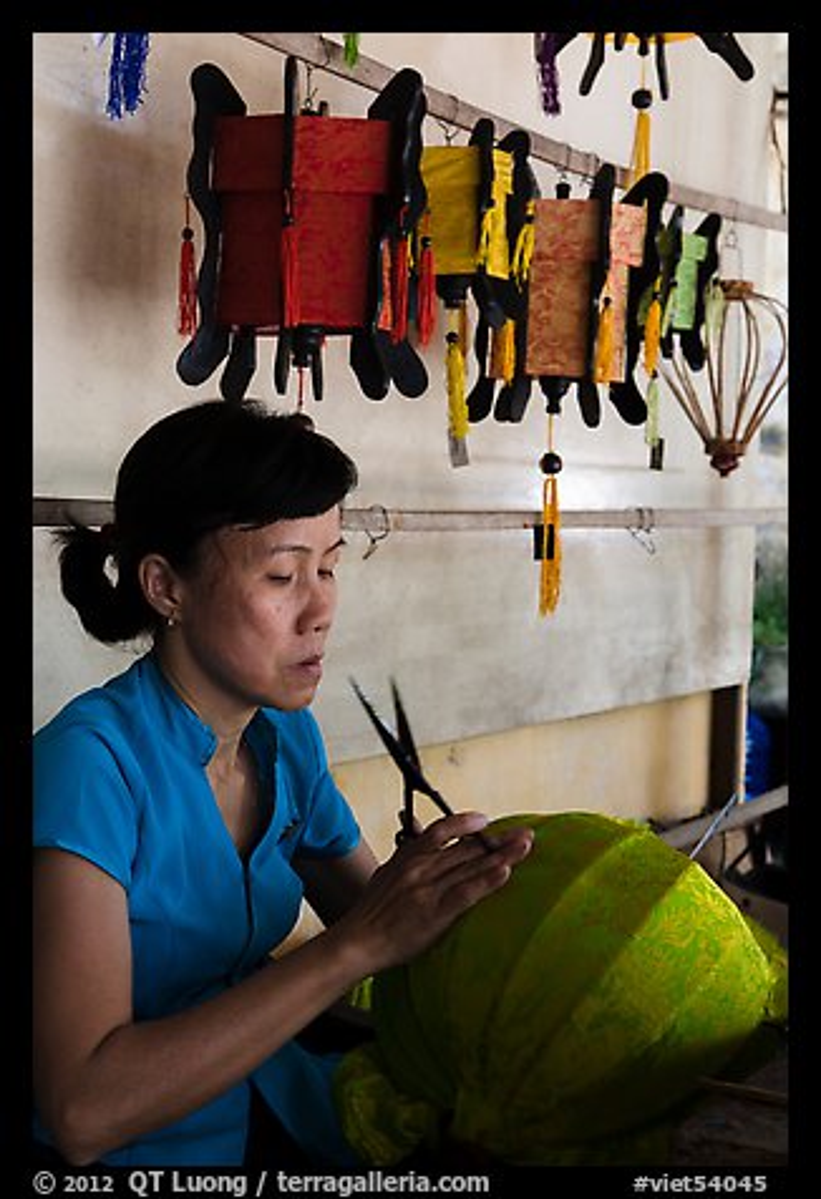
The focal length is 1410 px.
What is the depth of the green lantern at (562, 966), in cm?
102.2
